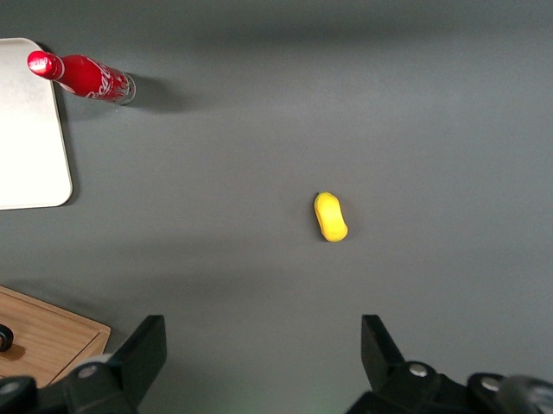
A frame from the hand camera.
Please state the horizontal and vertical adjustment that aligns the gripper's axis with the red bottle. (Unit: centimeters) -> 23.4 cm to the left, 18.1 cm up
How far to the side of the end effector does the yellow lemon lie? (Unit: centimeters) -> 8.2 cm to the right
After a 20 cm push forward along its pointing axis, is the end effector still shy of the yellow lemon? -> yes
